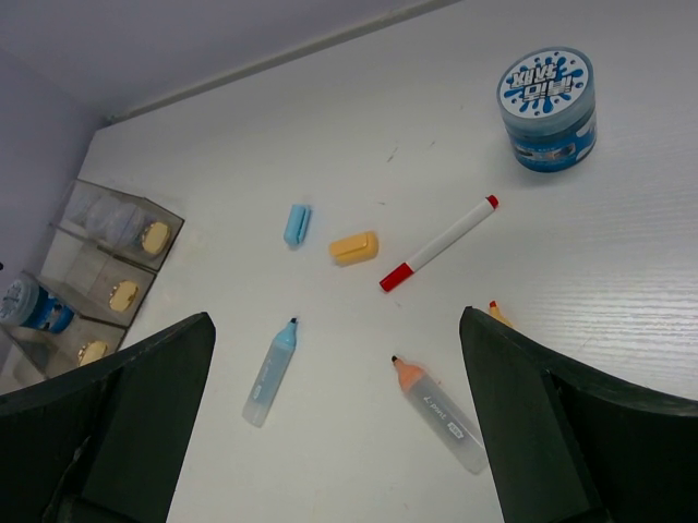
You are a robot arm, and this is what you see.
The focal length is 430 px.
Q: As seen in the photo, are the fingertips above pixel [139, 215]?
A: no
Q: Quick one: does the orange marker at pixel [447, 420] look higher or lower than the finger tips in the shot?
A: lower
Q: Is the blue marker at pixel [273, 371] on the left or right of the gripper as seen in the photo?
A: left
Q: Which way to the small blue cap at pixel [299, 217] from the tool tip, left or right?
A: left
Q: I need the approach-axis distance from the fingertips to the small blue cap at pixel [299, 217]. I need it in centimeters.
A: 24.5cm
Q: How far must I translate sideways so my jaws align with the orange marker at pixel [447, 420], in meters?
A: right by 0.076m
